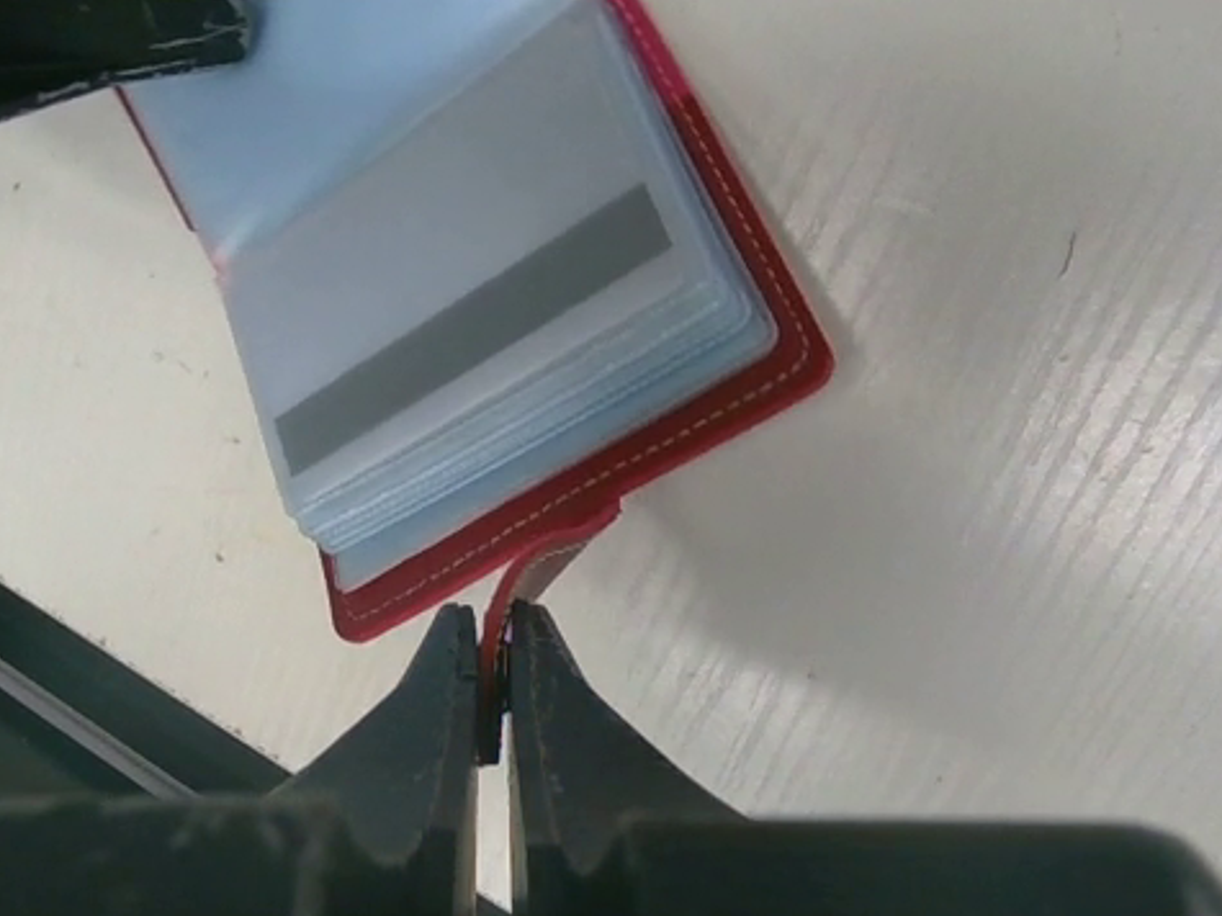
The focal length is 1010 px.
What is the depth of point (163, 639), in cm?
24.8
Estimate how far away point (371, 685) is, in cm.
22.5
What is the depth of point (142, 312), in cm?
23.2
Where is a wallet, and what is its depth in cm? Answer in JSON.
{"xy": [513, 292], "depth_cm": 18.1}
